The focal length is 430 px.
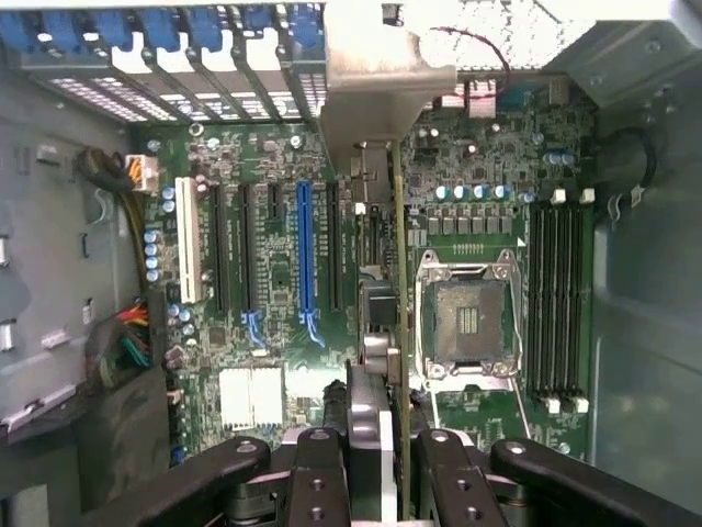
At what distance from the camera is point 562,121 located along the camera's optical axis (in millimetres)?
301

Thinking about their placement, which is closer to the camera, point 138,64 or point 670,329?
point 138,64

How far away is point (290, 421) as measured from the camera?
317 millimetres

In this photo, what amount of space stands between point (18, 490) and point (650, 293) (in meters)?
0.34

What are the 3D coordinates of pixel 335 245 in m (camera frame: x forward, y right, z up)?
(0.304, -0.010, 0.016)

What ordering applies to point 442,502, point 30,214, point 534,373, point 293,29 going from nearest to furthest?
point 442,502 < point 293,29 < point 30,214 < point 534,373

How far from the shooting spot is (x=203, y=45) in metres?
0.18

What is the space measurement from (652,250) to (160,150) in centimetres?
32.3

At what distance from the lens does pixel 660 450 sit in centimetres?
24.5

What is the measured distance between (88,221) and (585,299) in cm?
33.5

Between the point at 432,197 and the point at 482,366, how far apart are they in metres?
0.13

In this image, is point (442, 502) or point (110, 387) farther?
point (110, 387)

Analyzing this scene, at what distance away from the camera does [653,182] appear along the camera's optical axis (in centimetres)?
24.9

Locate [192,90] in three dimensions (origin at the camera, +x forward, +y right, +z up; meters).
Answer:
(0.233, -0.086, 0.097)

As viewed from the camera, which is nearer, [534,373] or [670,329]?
[670,329]

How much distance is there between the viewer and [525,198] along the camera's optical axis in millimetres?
298

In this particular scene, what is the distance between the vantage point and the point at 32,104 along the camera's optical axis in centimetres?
21.0

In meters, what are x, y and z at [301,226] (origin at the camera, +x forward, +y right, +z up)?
(0.299, -0.034, 0.029)

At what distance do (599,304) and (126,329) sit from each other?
1.050ft

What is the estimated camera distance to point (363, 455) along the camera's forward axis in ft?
0.35

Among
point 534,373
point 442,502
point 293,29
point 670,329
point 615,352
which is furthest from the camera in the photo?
point 534,373

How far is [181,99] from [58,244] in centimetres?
10.5

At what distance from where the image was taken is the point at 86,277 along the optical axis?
0.25 meters
